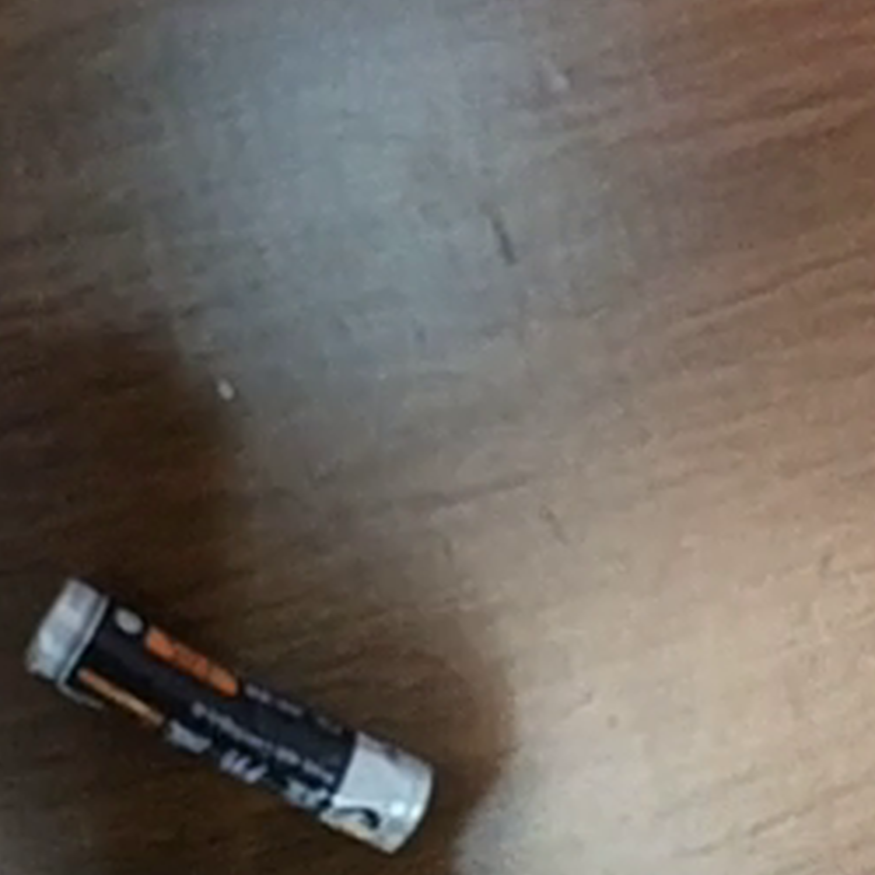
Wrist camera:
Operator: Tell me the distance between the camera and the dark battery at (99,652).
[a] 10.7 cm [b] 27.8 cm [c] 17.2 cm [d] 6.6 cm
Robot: a
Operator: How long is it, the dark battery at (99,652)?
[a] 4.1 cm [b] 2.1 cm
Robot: a
